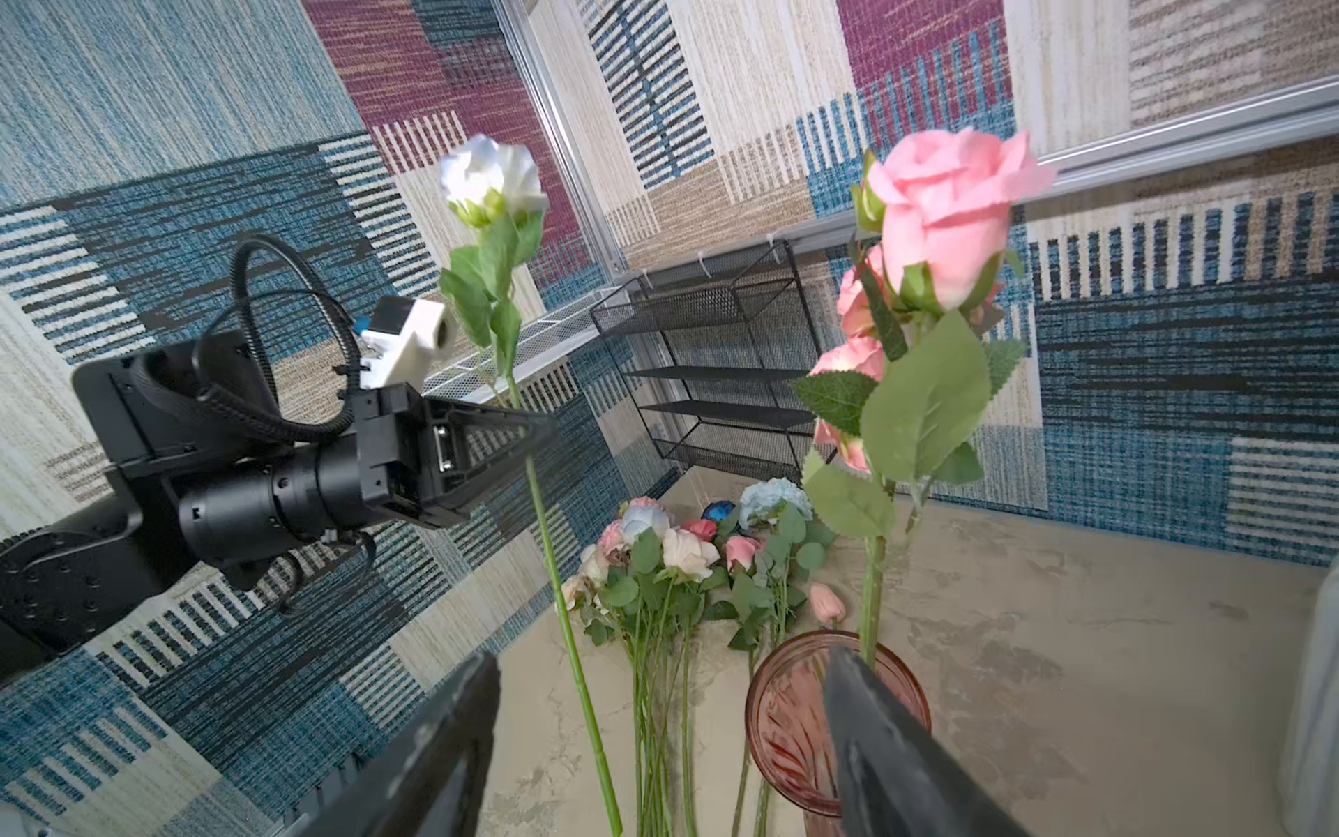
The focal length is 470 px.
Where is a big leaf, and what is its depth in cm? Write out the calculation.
Position in the image: (927, 402)
Edge pixels: (869, 461), (981, 347)
Apparent size = √((981 − 869)² + (461 − 347)²) = 160 px
True size ≈ 6.6 cm
Depth = focal length × true size / apparent size = 470 × 6.6 / 160 = 19.4 cm
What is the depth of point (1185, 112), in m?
0.366
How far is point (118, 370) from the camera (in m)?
0.247
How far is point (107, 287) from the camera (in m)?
0.510
